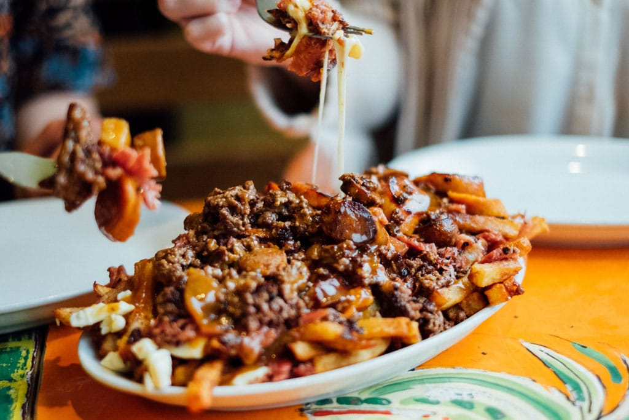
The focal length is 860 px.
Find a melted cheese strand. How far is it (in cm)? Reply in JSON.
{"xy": [342, 55], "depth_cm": 54.2}
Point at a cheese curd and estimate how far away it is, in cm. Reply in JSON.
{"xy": [102, 316], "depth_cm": 46.5}
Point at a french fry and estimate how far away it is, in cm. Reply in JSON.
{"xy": [348, 356], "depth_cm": 45.9}
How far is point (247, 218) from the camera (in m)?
0.514
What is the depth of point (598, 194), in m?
0.751
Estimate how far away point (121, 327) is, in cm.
46.0
